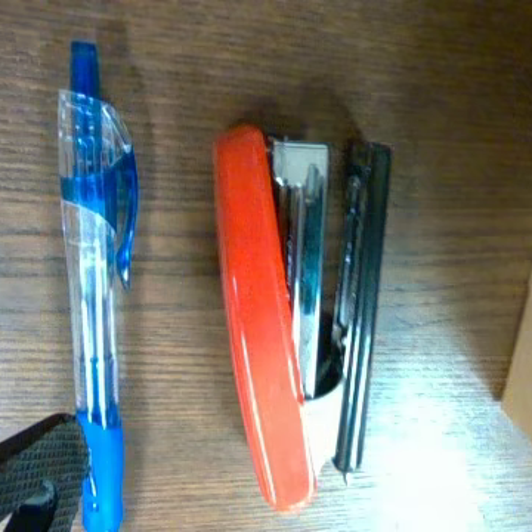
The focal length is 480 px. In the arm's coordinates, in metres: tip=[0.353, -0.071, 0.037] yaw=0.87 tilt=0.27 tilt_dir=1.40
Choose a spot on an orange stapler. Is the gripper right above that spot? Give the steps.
Orange stapler: pixel (272, 355)
Spot straight below the gripper: (296, 367)
Error right in the picture ≈ -0.006 m
Error up in the picture ≈ 0.004 m
Picture right, in the arm's axes = (cos(yaw), sin(yaw)) = (cos(0.87), sin(0.87)) = (0.645, 0.764)
Picture up, in the arm's axes = (-sin(yaw), cos(yaw)) = (-0.764, 0.645)
Move = error right × picture right + error up × picture up = -0.006 × (0.645, 0.764) + 0.004 × (-0.764, 0.645) = (-0.007, -0.002) m
Goal = tip + move = (0.353, -0.071) + (-0.007, -0.002) = (0.346, -0.073) m
Length of the move = √((-0.007)² + (-0.002)²) = 0.007 m
Lined up (within 0.02 m)? 0.007 < 0.02, so yes
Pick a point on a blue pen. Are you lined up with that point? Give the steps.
Blue pen: pixel (93, 340)
Spot straight below the gripper: (296, 367)
Error right in the picture ≈ -0.049 m
Error up in the picture ≈ 0.007 m
Picture right, in the arm's axes = (cos(yaw), sin(yaw)) = (cos(0.87), sin(0.87)) = (0.645, 0.764)
Picture up, in the arm's axes = (-sin(yaw), cos(yaw)) = (-0.764, 0.645)
Move = error right × picture right + error up × picture up = -0.049 × (0.645, 0.764) + 0.007 × (-0.764, 0.645) = (-0.037, -0.033) m
Goal = tip + move = (0.353, -0.071) + (-0.037, -0.033) = (0.316, -0.104) m
Length of the move = √((-0.037)² + (-0.033)²) = 0.050 m
Lined up (within 0.02 m)? 0.050 ≥ 0.02, so no
